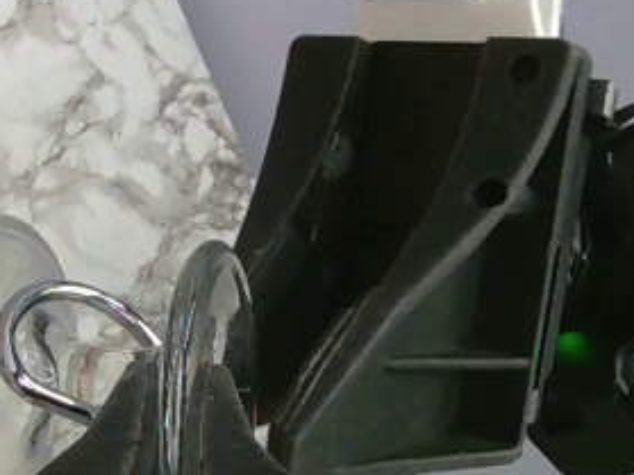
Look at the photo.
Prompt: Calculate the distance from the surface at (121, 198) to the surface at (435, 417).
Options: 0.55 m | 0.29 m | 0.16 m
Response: 0.55 m

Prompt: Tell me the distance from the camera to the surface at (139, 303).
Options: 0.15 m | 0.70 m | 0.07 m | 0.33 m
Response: 0.70 m

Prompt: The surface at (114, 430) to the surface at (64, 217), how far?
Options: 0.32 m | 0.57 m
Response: 0.57 m

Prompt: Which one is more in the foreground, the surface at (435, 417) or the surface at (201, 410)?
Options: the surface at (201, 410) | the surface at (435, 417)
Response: the surface at (201, 410)

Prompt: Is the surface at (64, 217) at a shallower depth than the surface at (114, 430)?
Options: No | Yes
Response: No

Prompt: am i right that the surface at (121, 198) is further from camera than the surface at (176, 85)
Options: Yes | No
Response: No

